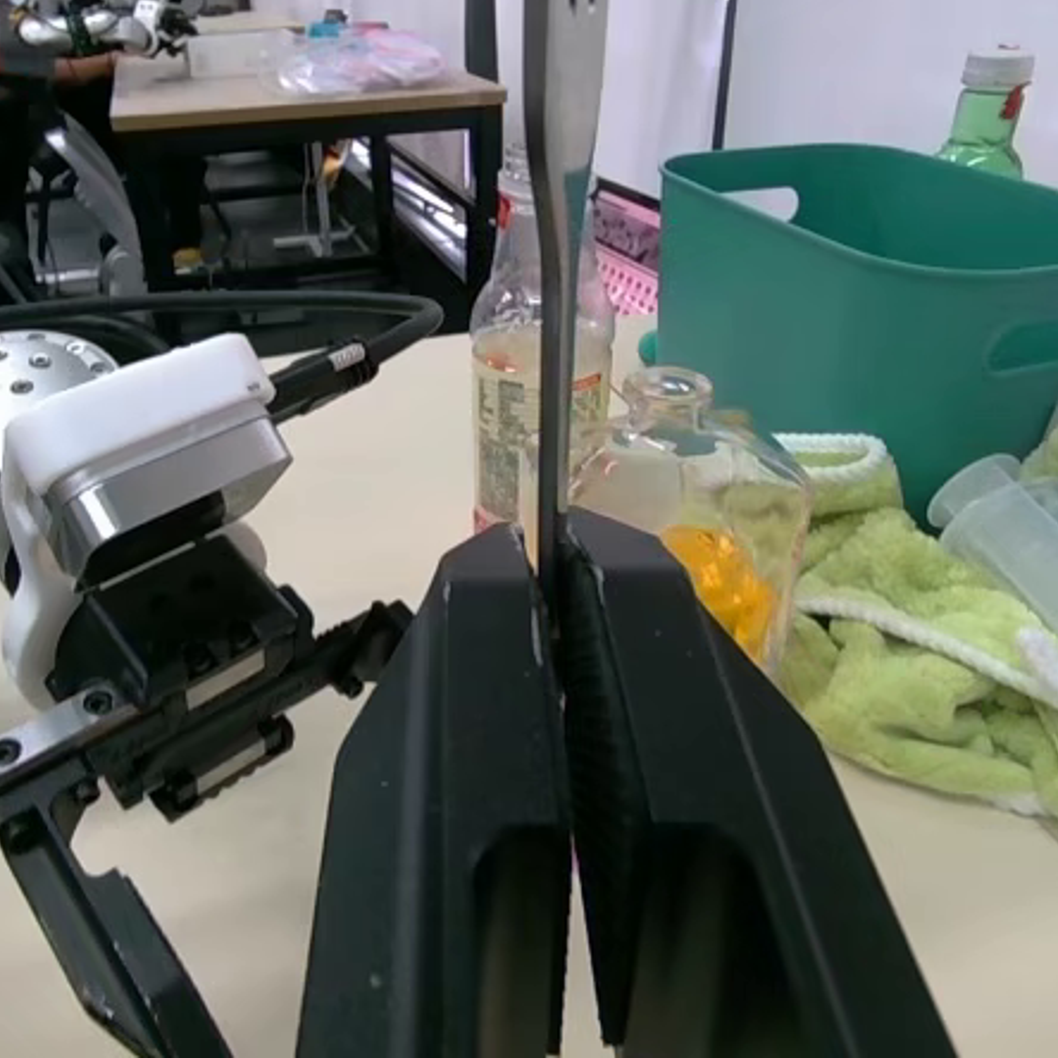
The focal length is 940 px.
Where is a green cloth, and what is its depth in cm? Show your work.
Pixel: (890, 701)
Edges: (877, 771), (1034, 618)
Span in the image = √((1034 − 877)² + (771 − 618)²) = 219 px
True span ≈ 8.3 cm
Distance from the camera = focal length × true span / span in the image = 940 × 8.3 / 219 = 35.6 cm
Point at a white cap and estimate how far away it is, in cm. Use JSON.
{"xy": [1002, 67], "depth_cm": 59.3}
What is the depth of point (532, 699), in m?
0.064
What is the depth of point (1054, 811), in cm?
31.4
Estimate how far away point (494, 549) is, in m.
0.079
